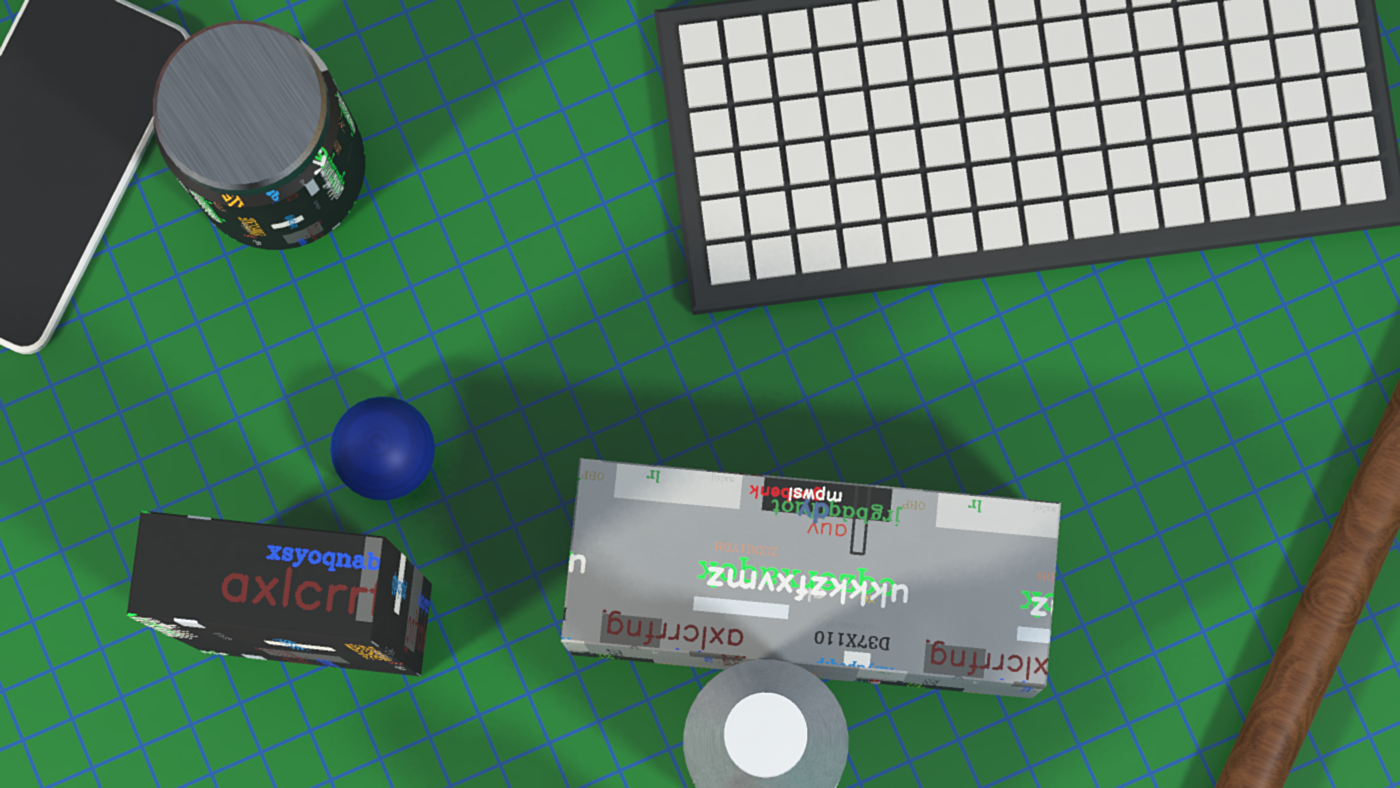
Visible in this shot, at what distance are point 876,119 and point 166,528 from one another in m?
0.364

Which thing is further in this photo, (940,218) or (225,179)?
(940,218)

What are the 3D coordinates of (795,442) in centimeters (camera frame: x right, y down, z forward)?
(4.0, 2.0, 144.5)

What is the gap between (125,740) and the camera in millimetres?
1432

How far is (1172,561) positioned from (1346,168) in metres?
0.179

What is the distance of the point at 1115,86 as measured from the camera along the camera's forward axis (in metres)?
1.448

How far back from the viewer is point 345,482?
4.658 feet

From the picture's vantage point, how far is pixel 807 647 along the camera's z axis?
1.358 meters

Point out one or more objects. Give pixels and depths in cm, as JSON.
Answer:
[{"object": "bottle", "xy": [765, 729], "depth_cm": 125.2}, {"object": "keyboard", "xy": [1012, 136], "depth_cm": 144.9}]

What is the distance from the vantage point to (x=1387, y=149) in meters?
1.445

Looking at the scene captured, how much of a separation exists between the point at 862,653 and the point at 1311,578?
7.76 inches

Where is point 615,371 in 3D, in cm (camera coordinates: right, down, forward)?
(-3.5, -0.9, 145.1)

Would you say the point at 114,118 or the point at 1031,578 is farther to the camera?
the point at 114,118

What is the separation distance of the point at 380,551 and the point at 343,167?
21.0 cm

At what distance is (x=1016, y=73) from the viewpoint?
1450mm

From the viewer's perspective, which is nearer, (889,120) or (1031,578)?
(1031,578)

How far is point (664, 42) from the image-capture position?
1458mm

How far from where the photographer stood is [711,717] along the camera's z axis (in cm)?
128.9
